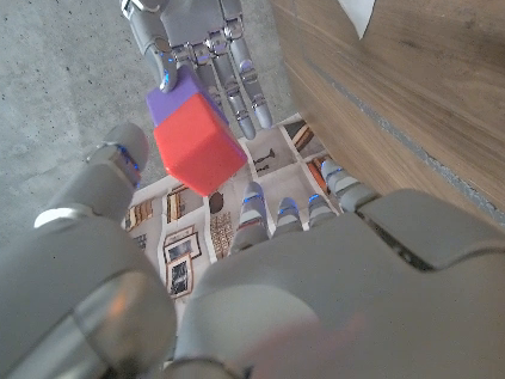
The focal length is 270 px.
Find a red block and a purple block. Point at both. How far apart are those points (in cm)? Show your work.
Red block: at (199, 147), depth ≈ 16.1 cm
Purple block: at (165, 103), depth ≈ 18.6 cm
Offset in the image plane ≈ 4.3 cm
Depth offset = 18.6 − 16.1 = 2.5 cm
Total distance = √(offset in the image plane² + depth offset²) = √(4.3² + 2.5²) = 5.0 cm
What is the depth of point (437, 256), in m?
0.059
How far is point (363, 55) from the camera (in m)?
0.374
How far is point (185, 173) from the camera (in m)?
0.165
